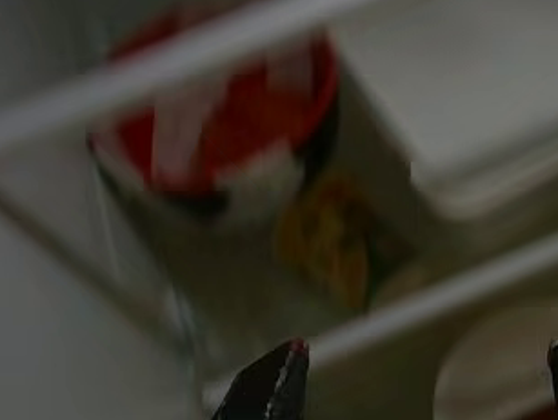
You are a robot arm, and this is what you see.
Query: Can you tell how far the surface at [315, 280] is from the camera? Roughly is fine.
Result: The depth is 38 centimetres.
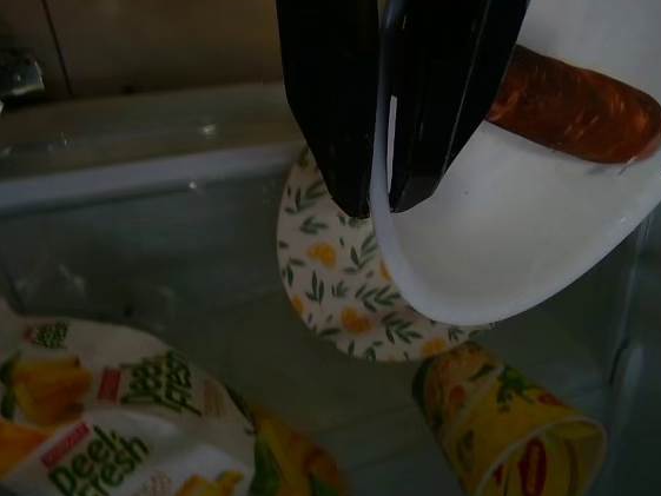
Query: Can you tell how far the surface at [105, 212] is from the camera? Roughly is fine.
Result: The depth is 17 centimetres.
